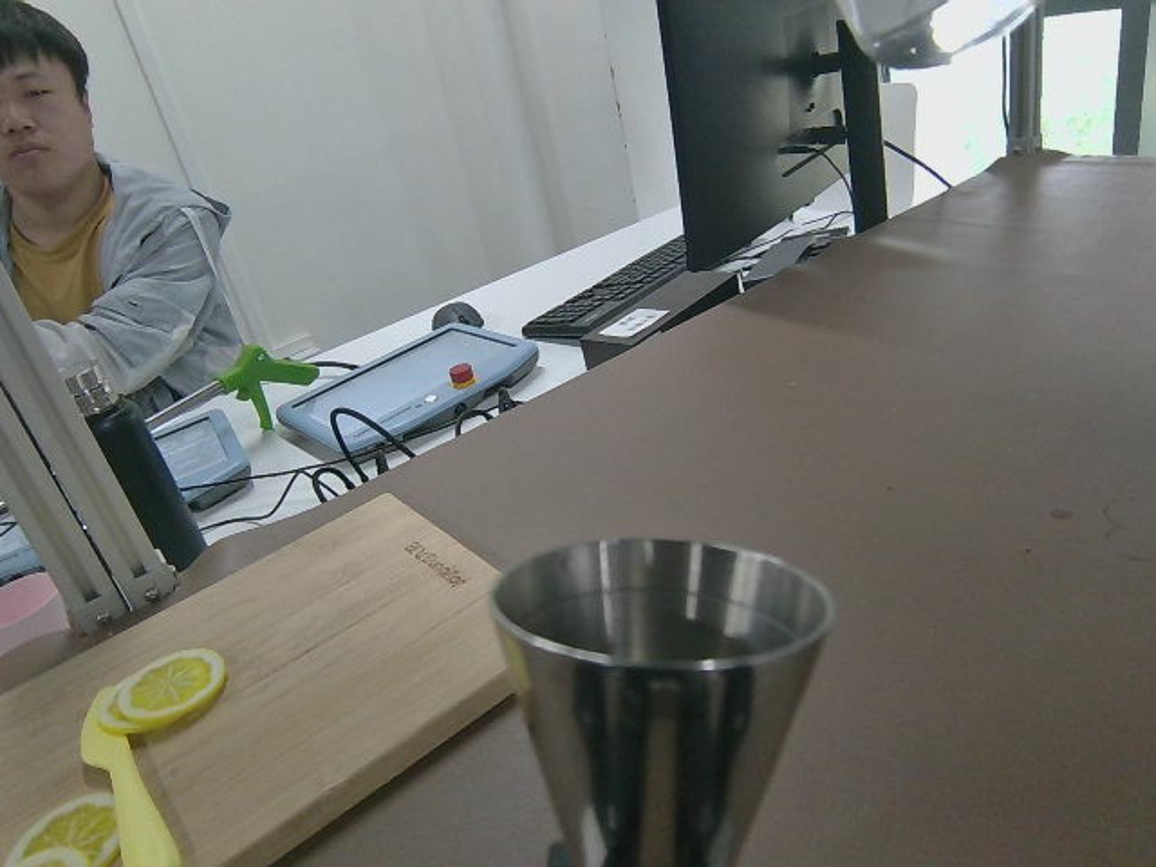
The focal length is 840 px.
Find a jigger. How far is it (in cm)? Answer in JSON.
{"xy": [660, 667], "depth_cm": 9.8}
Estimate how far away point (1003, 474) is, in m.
0.527
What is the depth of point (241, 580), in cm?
57.3
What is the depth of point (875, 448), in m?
0.582
